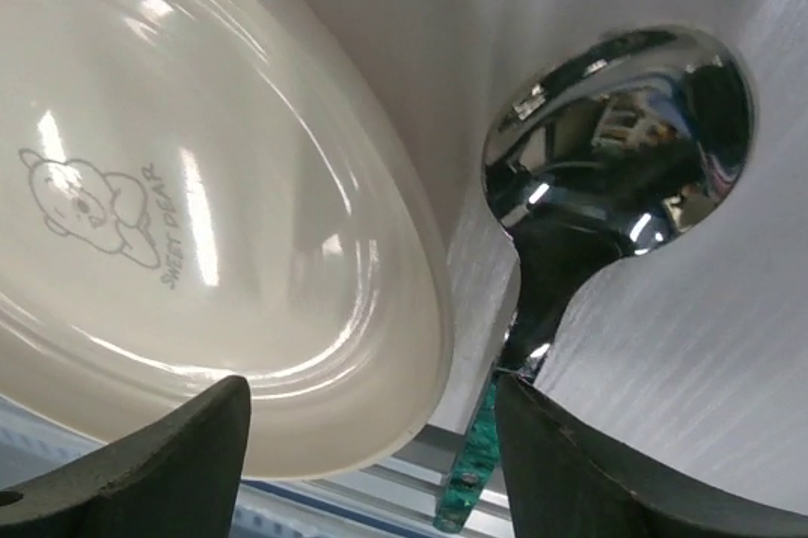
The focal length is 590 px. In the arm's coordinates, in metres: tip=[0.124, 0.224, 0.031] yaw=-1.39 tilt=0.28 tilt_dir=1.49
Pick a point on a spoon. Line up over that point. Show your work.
Spoon: pixel (612, 119)
Going straight down, the gripper lands at: (389, 333)
Offset right in the image ~ 0.038 m
Offset up in the image ~ 0.076 m
Image right, in the arm's axes = (cos(yaw), sin(yaw)) = (cos(-1.39), sin(-1.39)) = (0.180, -0.984)
Image up, in the arm's axes = (-sin(yaw), cos(yaw)) = (0.984, 0.180)
Move = offset right * image right + offset up * image up = 0.038 * (0.180, -0.984) + 0.076 * (0.984, 0.180) = (0.082, -0.024) m
Goal = tip + move = (0.124, 0.224) + (0.082, -0.024) = (0.206, 0.200) m
Length of the move = sqrt(0.082**2 + (-0.024)**2) = 0.085 m
Lined up before moving (within 0.02 m)? 0.085 >= 0.02, so no
